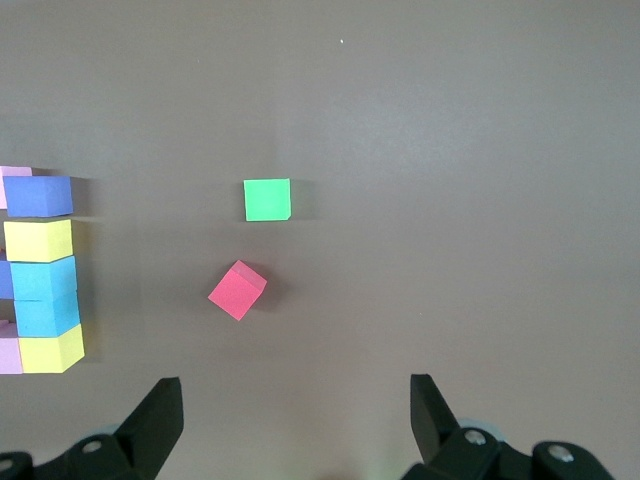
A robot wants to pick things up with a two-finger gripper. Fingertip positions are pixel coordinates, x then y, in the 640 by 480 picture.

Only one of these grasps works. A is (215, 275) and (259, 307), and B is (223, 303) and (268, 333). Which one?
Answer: A

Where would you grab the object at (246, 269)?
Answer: [[219, 273], [259, 303]]

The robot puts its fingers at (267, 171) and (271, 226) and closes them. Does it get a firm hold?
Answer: Yes

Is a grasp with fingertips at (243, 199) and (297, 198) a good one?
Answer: Yes

